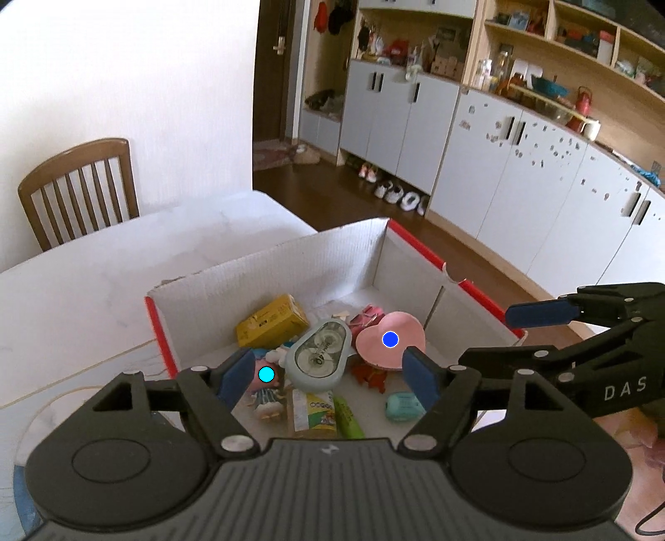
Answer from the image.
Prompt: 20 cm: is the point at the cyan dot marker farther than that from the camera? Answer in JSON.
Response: {"estimate": true}

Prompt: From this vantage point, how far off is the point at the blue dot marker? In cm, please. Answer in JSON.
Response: {"estimate_cm": 31.7}

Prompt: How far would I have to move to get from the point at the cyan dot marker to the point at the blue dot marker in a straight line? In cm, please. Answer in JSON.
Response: {"estimate_cm": 13.2}

